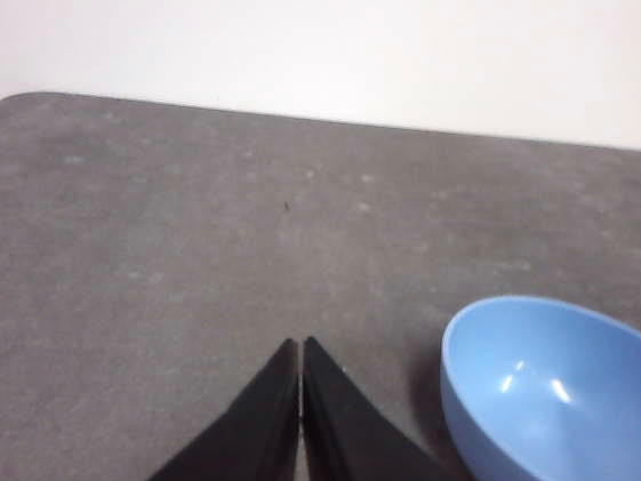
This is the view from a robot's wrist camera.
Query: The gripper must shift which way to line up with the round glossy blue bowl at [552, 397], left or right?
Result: right
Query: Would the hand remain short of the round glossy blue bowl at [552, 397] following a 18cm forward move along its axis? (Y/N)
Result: N
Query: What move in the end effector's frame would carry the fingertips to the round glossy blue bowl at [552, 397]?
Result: 14.1cm right, 12.1cm down, 13.8cm forward
